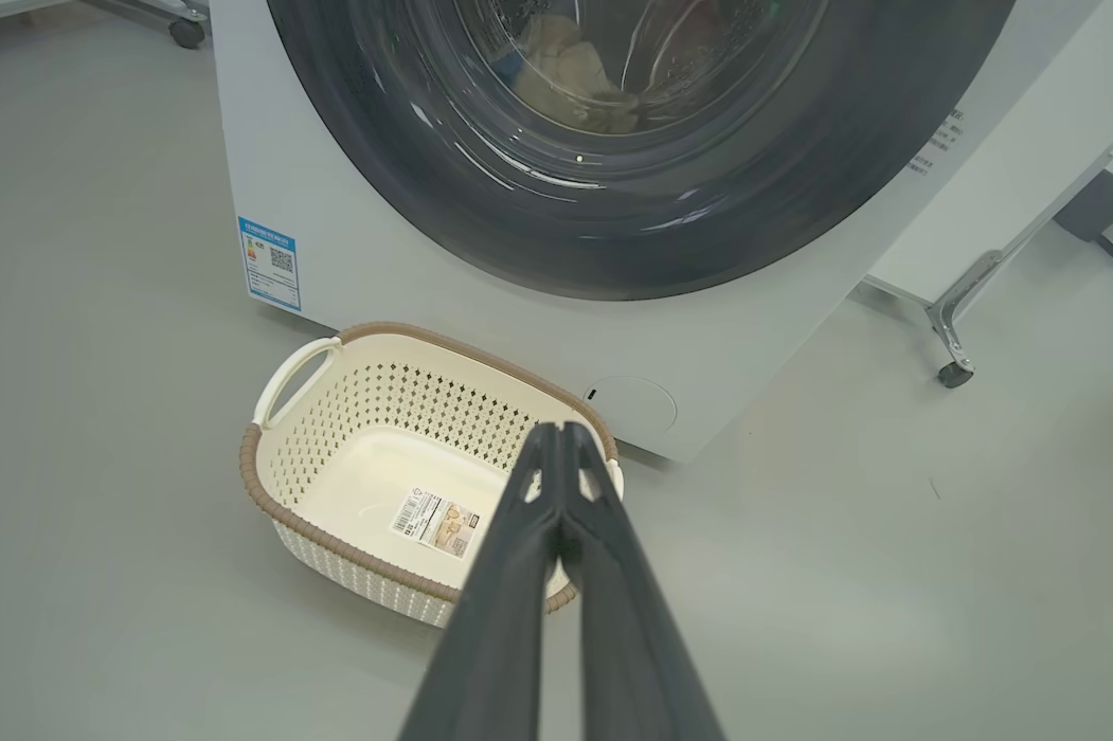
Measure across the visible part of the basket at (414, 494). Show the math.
True size: about 24.0 cm
Opposite edges: (364, 596), (485, 354)
Size in the image = sqrt((485 - 364)^2 + (596 - 354)^2) = 271 px
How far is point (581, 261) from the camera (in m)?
0.44
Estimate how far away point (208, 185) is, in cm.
79.9
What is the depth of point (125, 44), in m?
1.02
